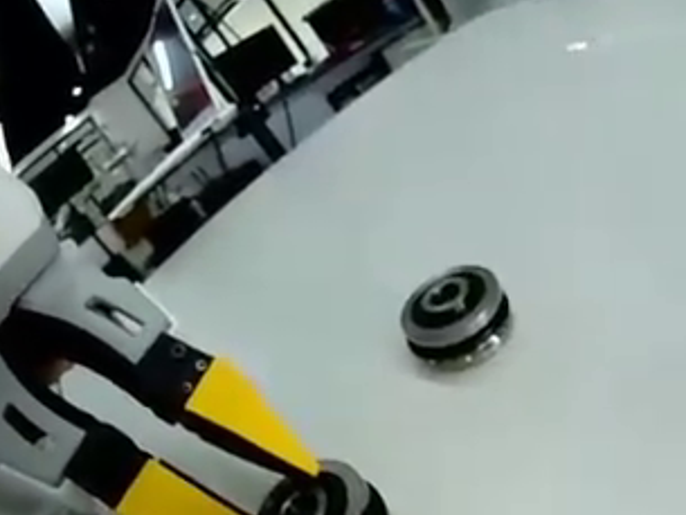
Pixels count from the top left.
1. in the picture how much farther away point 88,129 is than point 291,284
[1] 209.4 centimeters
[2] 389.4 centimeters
2
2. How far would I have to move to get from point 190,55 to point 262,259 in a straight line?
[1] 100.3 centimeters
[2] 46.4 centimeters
2
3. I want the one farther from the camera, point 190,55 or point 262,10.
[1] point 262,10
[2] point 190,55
1
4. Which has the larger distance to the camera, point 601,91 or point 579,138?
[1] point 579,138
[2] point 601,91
2
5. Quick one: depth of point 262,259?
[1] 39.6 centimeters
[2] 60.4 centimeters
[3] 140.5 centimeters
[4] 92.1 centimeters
1
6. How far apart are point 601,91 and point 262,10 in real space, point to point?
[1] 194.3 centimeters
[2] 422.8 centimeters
2
